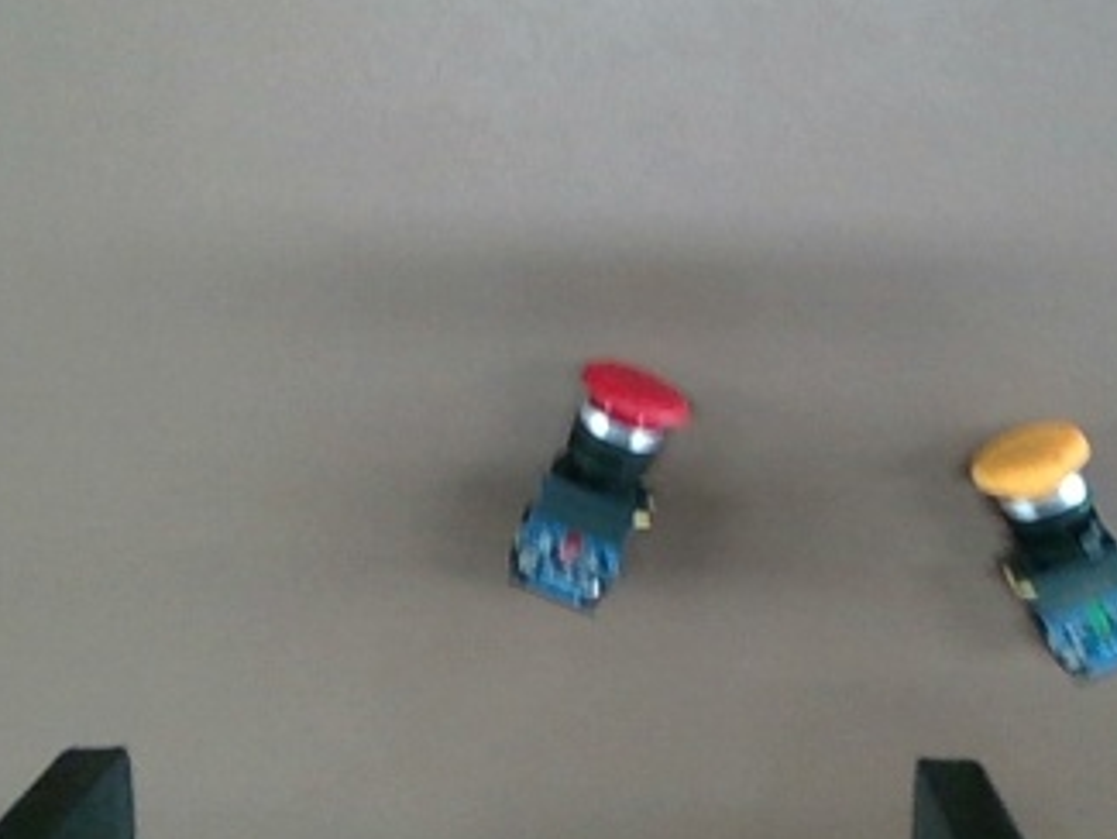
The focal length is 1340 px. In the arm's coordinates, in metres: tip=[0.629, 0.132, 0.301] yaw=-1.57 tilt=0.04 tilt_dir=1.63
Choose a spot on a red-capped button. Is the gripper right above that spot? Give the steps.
Red-capped button: pixel (634, 397)
Where the gripper would land: (620, 387)
Error right in the image ~ 0.005 m
Error up in the image ~ -0.003 m
Image right, in the arm's axes = (cos(yaw), sin(yaw)) = (cos(-1.57), sin(-1.57)) = (0.001, -1.000)
Image up, in the arm's axes = (-sin(yaw), cos(yaw)) = (1.000, 0.001)
Move = error right * image right + error up * image up = 0.005 * (0.001, -1.000) + (-0.003) * (1.000, 0.001) = (-0.003, -0.005) m
Target = tip + move = (0.629, 0.132) + (-0.003, -0.005) = (0.626, 0.127) m
Length of the move = sqrt((-0.003)**2 + (-0.005)**2) = 0.006 m
Lined up (within 0.02 m)? 0.006 < 0.02, so yes
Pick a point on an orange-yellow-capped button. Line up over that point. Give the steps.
Orange-yellow-capped button: pixel (1022, 465)
Where the gripper would land: (620, 387)
Error right in the image ~ 0.133 m
Error up in the image ~ -0.027 m
Image right, in the arm's axes = (cos(yaw), sin(yaw)) = (cos(-1.57), sin(-1.57)) = (0.001, -1.000)
Image up, in the arm's axes = (-sin(yaw), cos(yaw)) = (1.000, 0.001)
Move = error right * image right + error up * image up = 0.133 * (0.001, -1.000) + (-0.027) * (1.000, 0.001) = (-0.027, -0.133) m
Target = tip + move = (0.629, 0.132) + (-0.027, -0.133) = (0.602, -0.001) m
Length of the move = sqrt((-0.027)**2 + (-0.133)**2) = 0.136 m
Lined up before the move (within 0.02 m)? 0.136 >= 0.02, so no
